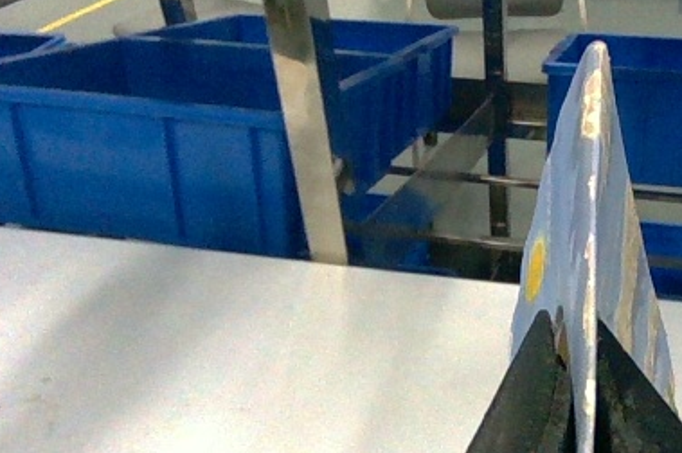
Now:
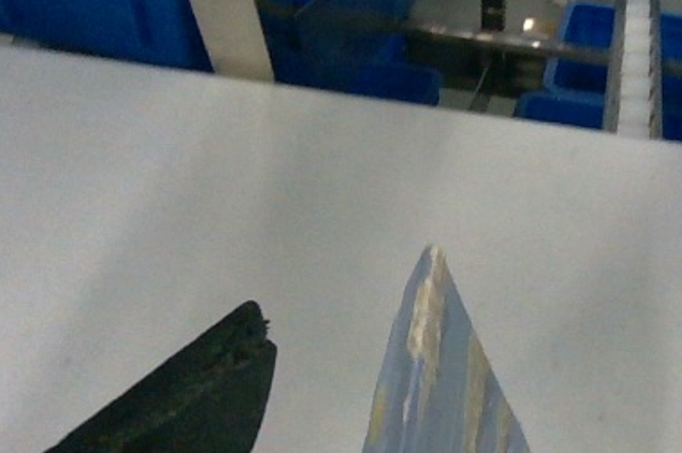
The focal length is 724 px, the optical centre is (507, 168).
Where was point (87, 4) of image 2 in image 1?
[231, 224]
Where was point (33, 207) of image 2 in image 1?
[214, 336]
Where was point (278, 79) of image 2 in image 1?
[350, 264]
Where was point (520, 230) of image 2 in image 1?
[491, 341]
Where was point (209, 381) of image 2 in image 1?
on the gripper
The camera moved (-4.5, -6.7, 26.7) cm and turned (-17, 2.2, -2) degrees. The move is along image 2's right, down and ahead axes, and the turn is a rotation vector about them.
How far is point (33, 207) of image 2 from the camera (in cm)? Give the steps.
In image 1: (214, 336)
Lens distortion: small
Corrected for the turn = (214, 336) rotated by (17, -2.2, 2) degrees = (186, 108)
Disparity in x = 186 - 33 = 153 px
Pixels from centre = 186 - 507 = -321 px
Depth = (focal length * move right - pixels from centre * move ahead) / disparity = (724 * (-4.5) - (-321) * 26.7) / 153 = (-3258 - (-8570.7)) / 153 = 5312.7 / 153 = 34.7 cm
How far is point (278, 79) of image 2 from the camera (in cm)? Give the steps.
In image 1: (350, 264)
Lens distortion: small
Corrected for the turn = (350, 264) rotated by (17, -2.2, 2) degrees = (320, 41)
Disparity in x = 320 - 278 = 42 px
Pixels from centre = 320 - 507 = -187 px
Depth = (focal length * move right - pixels from centre * move ahead) / disparity = (724 * (-4.5) - (-187) * 26.7) / 42 = (-3258 - (-4992.9)) / 42 = 1734.9 / 42 = 41.3 cm
